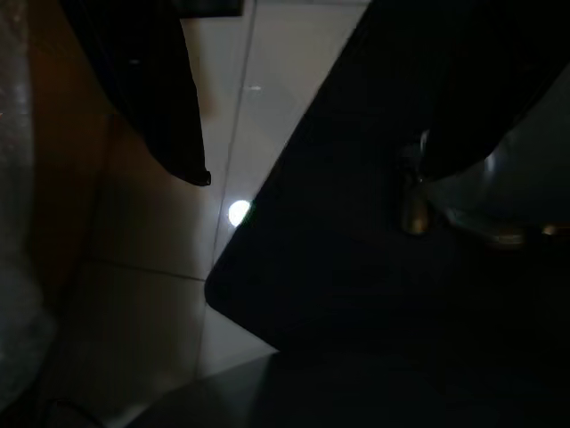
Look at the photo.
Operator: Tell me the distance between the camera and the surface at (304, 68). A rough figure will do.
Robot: Roughly 66 cm from the viewpoint.
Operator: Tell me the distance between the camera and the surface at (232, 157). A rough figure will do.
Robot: Roughly 68 cm from the viewpoint.
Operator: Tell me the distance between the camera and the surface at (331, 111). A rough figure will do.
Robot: Roughly 65 cm from the viewpoint.
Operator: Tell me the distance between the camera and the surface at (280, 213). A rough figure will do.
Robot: Roughly 66 cm from the viewpoint.
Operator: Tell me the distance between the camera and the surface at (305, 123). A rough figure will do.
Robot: Roughly 66 cm from the viewpoint.
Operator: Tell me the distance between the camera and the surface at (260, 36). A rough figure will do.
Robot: Roughly 67 cm from the viewpoint.
